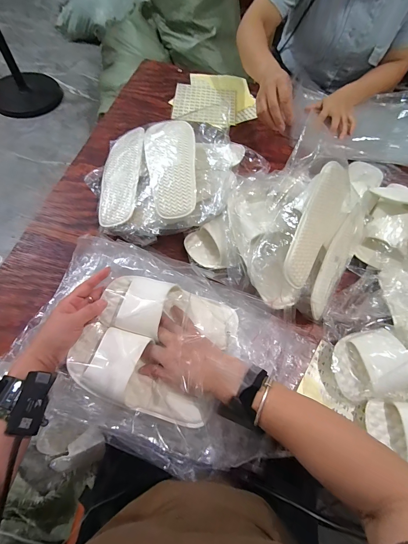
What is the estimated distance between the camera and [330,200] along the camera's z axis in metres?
0.453

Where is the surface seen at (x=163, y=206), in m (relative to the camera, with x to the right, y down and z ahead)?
(-0.073, -0.118, 0.493)

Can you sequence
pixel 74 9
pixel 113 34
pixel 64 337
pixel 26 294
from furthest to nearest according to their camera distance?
pixel 74 9 > pixel 113 34 > pixel 26 294 > pixel 64 337

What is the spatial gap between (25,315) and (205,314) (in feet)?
0.995

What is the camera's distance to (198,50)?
1427mm

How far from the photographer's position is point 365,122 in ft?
2.644

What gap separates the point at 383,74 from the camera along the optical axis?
0.805 m

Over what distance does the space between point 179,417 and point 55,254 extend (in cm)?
37.5

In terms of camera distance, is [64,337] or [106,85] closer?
[64,337]

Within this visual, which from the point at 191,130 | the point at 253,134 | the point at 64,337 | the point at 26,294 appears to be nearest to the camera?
the point at 64,337

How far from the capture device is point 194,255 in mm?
515

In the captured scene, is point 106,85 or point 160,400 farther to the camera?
point 106,85

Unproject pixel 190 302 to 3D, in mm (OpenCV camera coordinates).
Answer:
(-22, 52, 461)

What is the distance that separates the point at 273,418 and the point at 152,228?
0.356m

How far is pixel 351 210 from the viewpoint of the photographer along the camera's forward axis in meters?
0.492

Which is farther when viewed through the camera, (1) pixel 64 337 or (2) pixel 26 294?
(2) pixel 26 294

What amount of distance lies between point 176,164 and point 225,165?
9.3 cm

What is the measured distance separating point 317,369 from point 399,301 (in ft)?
0.643

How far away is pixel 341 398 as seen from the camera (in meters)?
0.435

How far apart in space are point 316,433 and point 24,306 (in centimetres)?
47.6

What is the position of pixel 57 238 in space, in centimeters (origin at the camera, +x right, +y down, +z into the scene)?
(-29.0, -6.7, 54.4)

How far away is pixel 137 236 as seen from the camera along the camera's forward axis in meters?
0.525

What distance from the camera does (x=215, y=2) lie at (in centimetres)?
141.0
